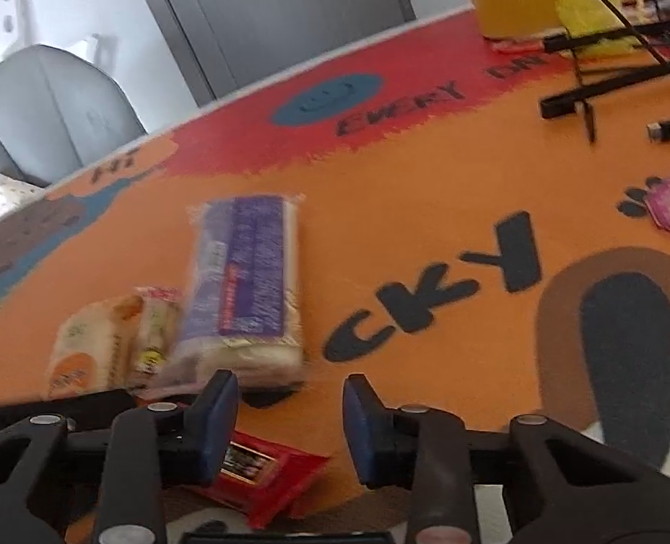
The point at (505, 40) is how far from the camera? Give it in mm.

401 millimetres

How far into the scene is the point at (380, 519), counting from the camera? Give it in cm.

14.7 centimetres

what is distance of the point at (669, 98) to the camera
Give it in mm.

260 millimetres

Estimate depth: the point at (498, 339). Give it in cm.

18.5 centimetres

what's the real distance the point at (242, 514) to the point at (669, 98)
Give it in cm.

30.5 centimetres

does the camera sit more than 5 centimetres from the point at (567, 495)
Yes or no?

Yes

